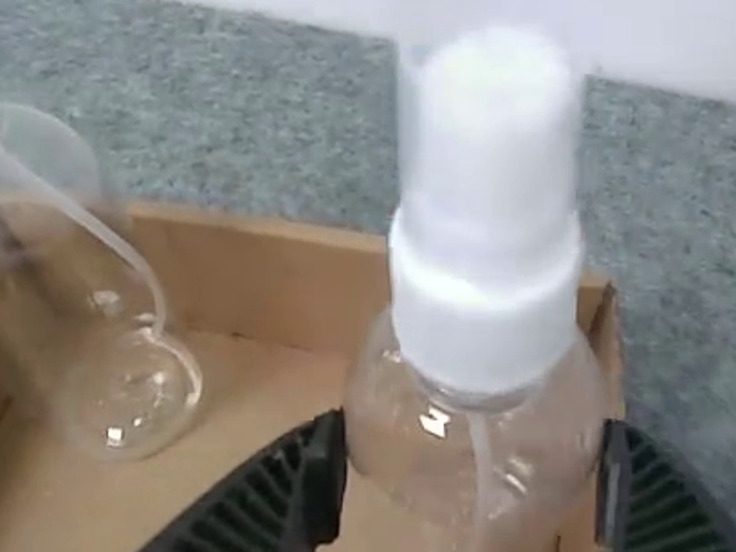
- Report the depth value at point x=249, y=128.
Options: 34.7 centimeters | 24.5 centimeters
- 34.7 centimeters
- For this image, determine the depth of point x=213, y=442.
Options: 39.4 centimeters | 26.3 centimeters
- 26.3 centimeters
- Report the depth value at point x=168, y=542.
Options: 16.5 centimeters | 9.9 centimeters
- 9.9 centimeters
